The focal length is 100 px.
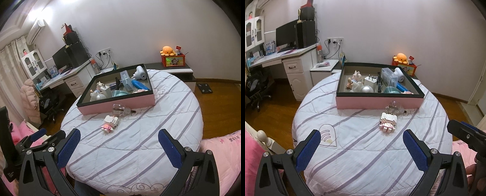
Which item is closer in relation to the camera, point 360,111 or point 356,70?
point 360,111

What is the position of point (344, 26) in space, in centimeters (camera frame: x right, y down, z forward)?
(-28.1, -98.6, 108.1)

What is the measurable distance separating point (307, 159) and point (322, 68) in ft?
4.120

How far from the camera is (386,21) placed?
3.353 ft

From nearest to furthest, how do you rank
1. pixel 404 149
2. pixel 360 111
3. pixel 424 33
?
pixel 404 149
pixel 360 111
pixel 424 33

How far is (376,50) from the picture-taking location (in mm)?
1307

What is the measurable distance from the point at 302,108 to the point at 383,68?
1.098ft

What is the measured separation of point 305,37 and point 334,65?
23.01 inches

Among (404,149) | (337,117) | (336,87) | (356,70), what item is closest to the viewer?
(404,149)

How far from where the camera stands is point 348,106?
0.280 metres

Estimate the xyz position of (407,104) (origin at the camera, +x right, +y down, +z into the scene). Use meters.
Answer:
(0.134, 0.019, 0.298)

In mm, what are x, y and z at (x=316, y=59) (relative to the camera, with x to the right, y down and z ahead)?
(-688, -563, 1217)

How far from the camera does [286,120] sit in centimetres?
95.9

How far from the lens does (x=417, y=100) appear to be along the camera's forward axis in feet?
0.970

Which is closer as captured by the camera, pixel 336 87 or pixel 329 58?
pixel 336 87

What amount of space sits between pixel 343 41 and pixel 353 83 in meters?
1.223

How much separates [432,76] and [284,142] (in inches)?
95.42

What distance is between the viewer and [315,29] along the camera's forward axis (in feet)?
3.434

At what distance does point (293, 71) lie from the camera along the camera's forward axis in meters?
0.927

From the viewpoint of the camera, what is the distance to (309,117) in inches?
9.46

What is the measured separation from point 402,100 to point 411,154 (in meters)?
0.220

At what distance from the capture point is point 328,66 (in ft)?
3.853

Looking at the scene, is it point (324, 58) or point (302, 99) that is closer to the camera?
point (302, 99)
